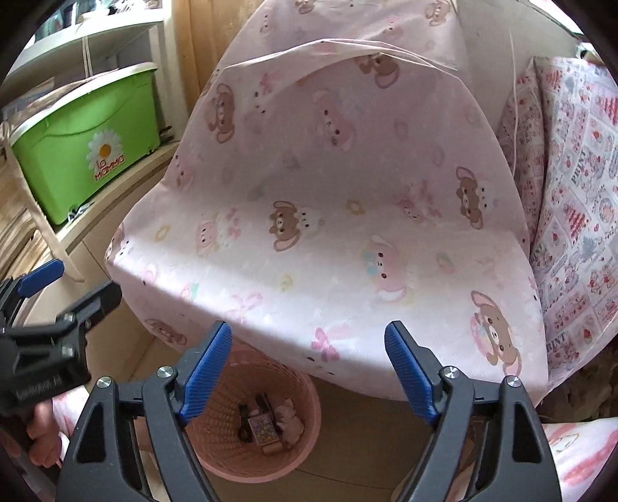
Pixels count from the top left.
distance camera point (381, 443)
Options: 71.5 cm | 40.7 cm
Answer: 40.7 cm
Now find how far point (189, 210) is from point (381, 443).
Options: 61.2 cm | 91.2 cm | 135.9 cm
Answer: 61.2 cm
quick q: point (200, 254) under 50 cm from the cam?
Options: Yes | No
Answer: Yes
